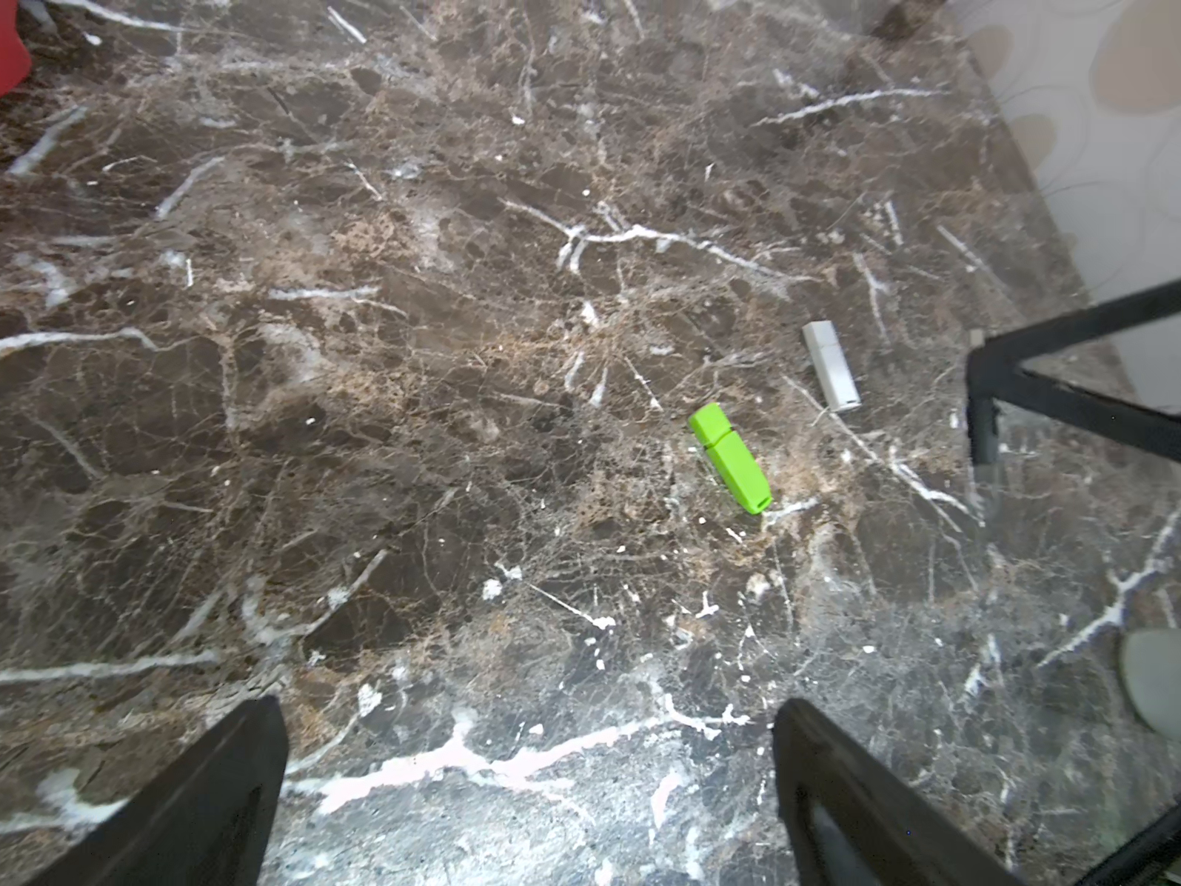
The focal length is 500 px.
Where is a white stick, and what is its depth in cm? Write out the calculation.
Pixel: (830, 376)
Opposite edges: (815, 321), (846, 409)
Size in the image = √((846 − 815)² + (409 − 321)²) = 93 px
Actual size ≈ 5.7 cm
Depth = focal length × actual size ÷ size in the image = 500 × 5.7 ÷ 93 = 30.6 cm
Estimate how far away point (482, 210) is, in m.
0.27
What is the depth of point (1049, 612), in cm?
33.1
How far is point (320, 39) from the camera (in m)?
0.27
